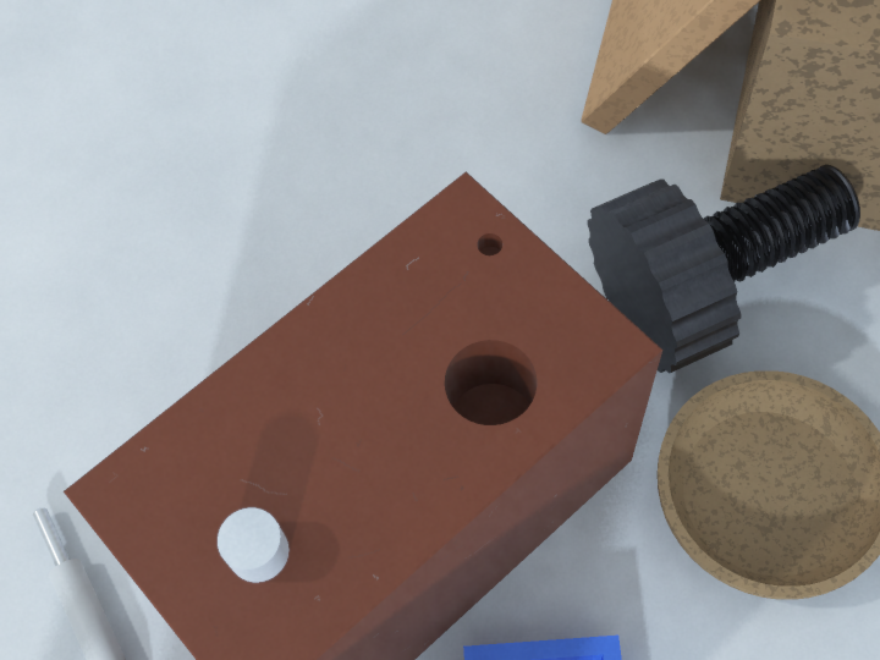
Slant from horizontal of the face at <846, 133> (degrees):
90
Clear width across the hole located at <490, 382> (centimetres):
2.0
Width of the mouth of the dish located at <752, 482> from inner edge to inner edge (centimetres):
5.4
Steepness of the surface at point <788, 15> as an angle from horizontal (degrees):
0
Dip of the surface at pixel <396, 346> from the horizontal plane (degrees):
0
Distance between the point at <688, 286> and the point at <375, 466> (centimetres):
9.6
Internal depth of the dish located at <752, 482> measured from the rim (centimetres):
1.0
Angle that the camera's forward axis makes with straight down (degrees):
26
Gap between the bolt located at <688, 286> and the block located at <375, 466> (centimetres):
1.9
